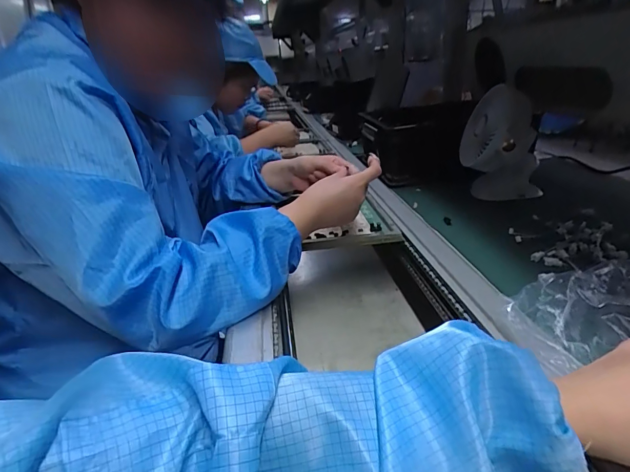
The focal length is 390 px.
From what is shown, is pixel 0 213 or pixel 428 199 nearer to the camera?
pixel 0 213

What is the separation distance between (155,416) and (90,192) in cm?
25.3

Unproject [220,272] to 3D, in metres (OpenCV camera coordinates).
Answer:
(-0.097, 0.037, 0.402)

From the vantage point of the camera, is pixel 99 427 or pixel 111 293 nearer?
pixel 99 427

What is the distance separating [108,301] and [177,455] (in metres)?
0.205

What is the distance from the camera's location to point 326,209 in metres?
0.542

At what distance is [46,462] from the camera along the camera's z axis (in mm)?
177

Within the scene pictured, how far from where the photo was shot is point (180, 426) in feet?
0.702

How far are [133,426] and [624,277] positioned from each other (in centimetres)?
43.9

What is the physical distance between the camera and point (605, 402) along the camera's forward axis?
0.229 meters

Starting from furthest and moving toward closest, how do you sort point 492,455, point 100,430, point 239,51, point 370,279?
1. point 239,51
2. point 370,279
3. point 492,455
4. point 100,430

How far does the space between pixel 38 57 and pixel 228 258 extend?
268mm

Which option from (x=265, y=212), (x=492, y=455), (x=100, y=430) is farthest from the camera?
(x=265, y=212)

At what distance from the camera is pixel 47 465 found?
177 mm

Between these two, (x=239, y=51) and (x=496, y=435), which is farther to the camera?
(x=239, y=51)

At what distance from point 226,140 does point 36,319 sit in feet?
2.070

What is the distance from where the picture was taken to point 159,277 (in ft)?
1.212

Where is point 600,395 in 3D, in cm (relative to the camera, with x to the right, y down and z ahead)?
(17.0, 9.5, 23.4)

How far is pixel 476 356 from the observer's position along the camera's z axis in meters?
0.227

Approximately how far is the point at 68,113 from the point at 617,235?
2.253 ft

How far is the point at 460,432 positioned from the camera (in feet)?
0.692

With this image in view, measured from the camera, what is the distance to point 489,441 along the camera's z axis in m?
0.226

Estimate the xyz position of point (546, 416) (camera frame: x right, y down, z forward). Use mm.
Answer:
(121, 95, 205)
